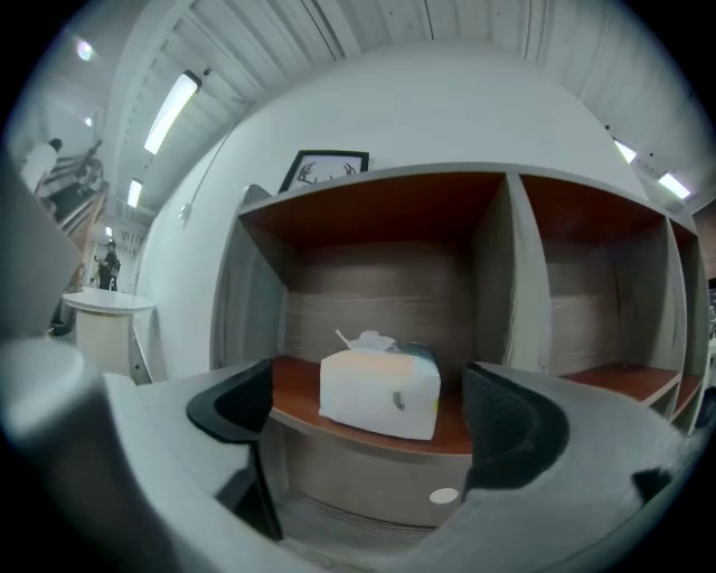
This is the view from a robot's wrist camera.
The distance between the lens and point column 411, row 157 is 287 mm.
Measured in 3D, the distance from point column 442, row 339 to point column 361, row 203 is 200 mm.
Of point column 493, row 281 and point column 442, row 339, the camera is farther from point column 442, row 339.
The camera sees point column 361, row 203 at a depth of 171 mm.
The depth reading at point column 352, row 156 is 304 mm.
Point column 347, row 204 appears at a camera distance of 175 mm.
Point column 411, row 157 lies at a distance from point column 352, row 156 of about 120 mm.
